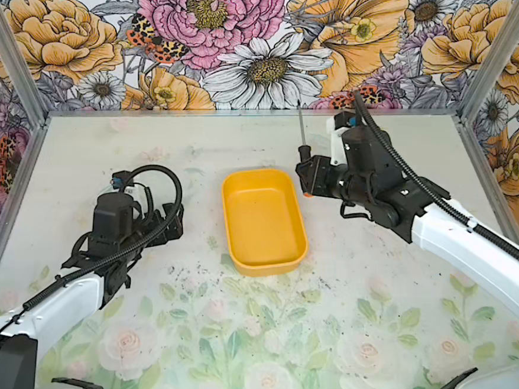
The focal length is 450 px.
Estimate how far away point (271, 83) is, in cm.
120.9
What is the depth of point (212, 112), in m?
1.285
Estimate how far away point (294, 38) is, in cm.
109.9
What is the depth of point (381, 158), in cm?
62.8
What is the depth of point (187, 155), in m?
1.152
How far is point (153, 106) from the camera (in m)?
1.272
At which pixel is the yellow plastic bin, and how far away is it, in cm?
(264, 224), 99.7 cm
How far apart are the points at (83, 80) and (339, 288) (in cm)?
82.7
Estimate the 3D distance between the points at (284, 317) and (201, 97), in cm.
63.2
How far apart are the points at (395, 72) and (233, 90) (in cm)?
43.3
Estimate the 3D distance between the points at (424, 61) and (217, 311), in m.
0.806
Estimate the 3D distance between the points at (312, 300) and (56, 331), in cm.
52.9
